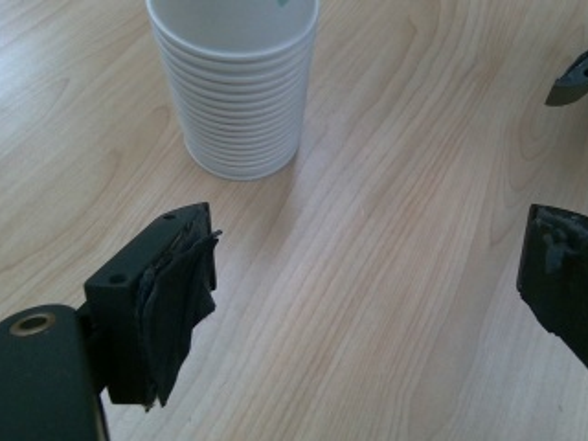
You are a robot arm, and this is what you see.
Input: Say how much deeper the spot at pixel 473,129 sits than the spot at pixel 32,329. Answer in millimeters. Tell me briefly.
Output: Approximately 207 mm.
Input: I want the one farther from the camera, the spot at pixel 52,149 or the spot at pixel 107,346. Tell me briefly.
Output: The spot at pixel 52,149 is deeper.
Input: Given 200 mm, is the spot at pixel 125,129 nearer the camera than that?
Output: No
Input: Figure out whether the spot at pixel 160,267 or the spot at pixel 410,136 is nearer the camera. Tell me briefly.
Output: The spot at pixel 160,267, by the look of it.
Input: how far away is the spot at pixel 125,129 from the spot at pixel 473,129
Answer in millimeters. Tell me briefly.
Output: roughly 231 mm
